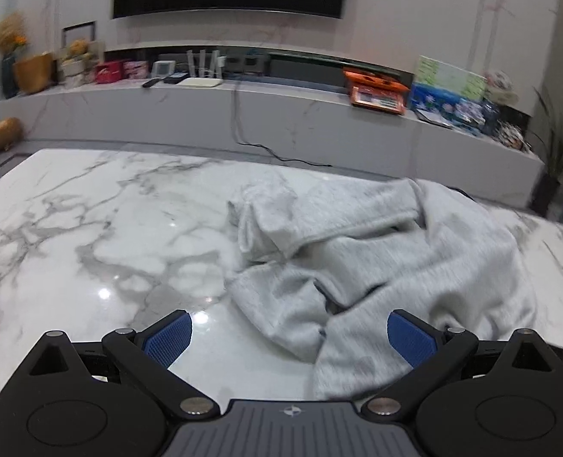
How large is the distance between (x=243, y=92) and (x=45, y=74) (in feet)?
4.057

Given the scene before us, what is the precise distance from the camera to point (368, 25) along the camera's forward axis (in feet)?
3.804

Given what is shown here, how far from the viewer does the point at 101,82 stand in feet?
4.331

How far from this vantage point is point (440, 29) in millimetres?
1107

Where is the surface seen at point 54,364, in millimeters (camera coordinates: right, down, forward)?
(-72, 42, 75)

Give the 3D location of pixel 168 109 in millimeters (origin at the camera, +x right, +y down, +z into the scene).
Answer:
(-500, -522, 1280)

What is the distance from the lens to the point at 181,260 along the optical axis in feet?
0.776

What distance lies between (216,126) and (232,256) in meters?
1.181

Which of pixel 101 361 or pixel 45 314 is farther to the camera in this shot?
pixel 45 314

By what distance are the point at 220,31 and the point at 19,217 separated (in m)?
1.318

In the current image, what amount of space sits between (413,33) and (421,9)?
0.135m

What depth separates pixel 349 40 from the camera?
1208 mm

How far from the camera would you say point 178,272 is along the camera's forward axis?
22.5 centimetres

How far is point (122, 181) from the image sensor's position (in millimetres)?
327

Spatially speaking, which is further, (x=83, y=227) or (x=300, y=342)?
(x=83, y=227)

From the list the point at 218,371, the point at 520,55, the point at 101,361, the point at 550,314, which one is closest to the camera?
the point at 101,361

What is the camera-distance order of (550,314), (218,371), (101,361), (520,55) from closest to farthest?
(101,361), (218,371), (550,314), (520,55)

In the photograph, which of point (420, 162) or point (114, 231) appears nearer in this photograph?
point (114, 231)

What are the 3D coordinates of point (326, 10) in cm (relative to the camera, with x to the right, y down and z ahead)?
(18.0, -91.2, 109.6)

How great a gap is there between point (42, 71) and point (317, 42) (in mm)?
1515

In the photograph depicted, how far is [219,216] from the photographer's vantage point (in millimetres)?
286

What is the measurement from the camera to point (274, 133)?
51.82 inches

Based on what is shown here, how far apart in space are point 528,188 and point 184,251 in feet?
5.387
